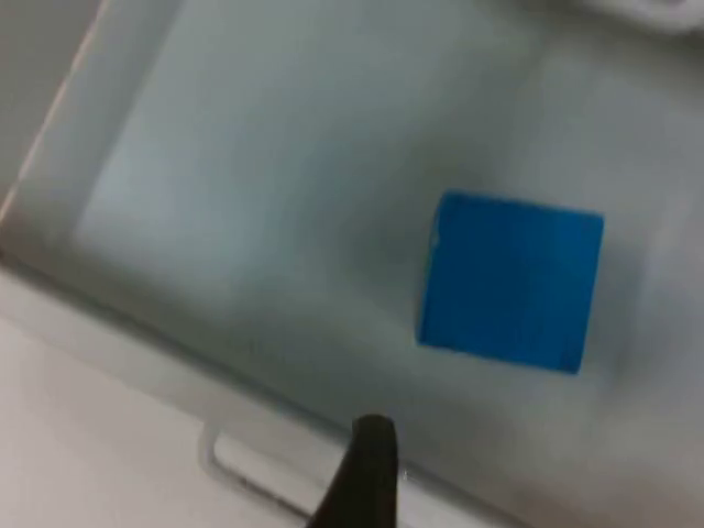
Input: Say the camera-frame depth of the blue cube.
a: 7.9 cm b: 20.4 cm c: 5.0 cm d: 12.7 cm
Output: b
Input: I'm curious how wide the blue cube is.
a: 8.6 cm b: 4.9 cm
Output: b
